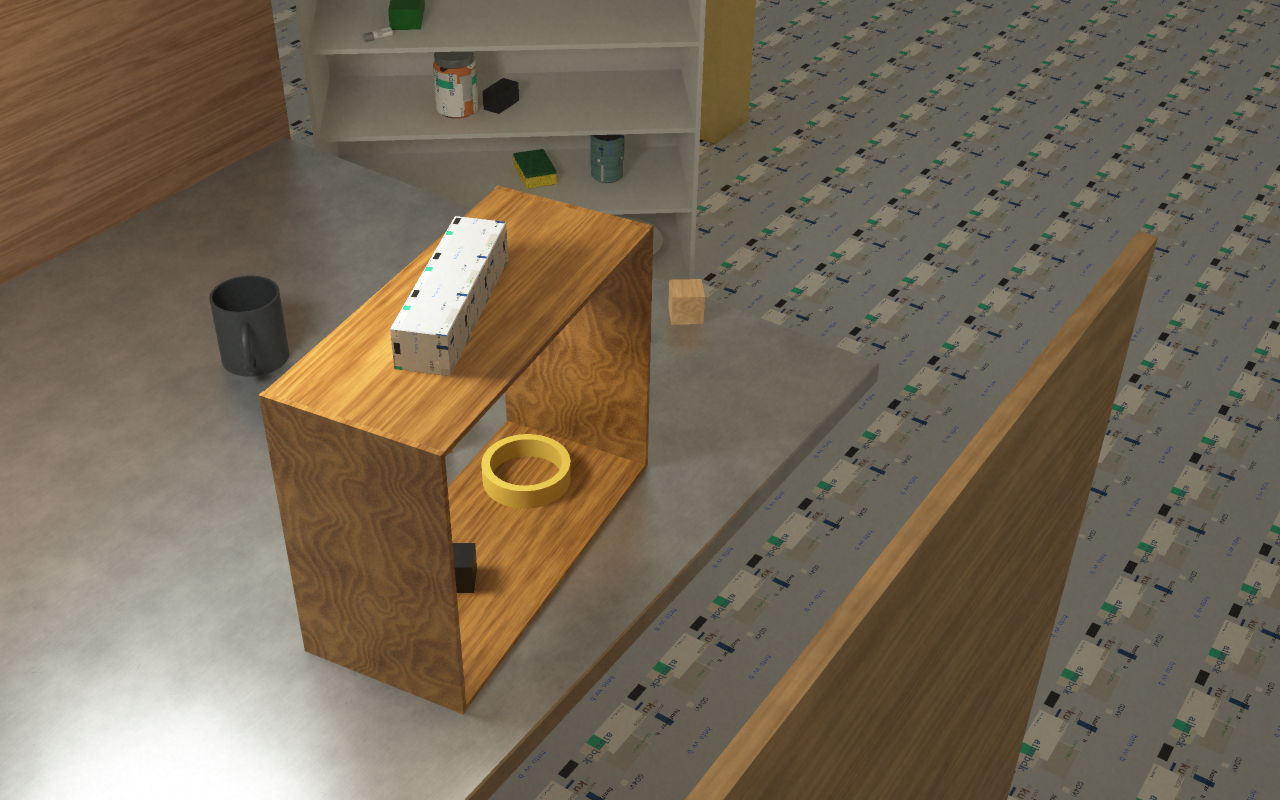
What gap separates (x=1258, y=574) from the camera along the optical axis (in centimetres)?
241.2

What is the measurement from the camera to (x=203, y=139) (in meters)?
2.048

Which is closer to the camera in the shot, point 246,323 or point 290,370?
point 290,370

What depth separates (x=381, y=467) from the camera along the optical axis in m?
1.170

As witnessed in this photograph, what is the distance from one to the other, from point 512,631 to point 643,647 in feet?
2.953

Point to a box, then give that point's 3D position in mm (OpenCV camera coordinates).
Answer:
(449, 297), at (-160, -86, 1230)

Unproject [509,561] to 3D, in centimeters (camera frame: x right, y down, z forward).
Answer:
(-13.0, 16.1, 146.2)

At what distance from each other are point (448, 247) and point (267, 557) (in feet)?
1.306

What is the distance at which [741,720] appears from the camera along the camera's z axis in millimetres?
2152

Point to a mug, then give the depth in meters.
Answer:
[249, 331], 1.671 meters

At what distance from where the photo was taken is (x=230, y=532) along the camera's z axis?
4.914 feet

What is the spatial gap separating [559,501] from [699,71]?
1198 mm

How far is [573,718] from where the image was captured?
7.054 feet

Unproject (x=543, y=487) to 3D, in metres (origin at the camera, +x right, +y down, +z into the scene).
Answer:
(-0.100, 0.090, 1.515)

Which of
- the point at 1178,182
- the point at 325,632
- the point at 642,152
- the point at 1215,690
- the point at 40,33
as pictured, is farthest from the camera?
the point at 1178,182

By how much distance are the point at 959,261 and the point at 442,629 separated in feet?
7.062

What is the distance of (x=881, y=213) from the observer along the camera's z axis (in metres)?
3.323

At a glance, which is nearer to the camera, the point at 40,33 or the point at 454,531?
the point at 454,531

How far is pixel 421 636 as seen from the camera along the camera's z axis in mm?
1275
